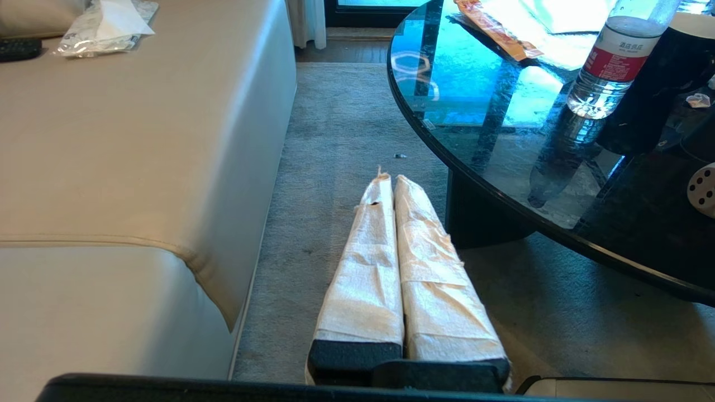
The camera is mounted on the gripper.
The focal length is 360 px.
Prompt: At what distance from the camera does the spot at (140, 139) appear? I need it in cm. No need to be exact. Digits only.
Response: 49

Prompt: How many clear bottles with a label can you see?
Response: One bottle

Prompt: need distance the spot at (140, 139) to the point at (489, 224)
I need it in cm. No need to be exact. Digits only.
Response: 69

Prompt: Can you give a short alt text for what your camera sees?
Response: A gripper with tape-wrapped fingers points down at a carpet between beige leather seating and a glossy dark round table.

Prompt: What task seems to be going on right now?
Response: Unclear; the closed gripper isn't holding anything

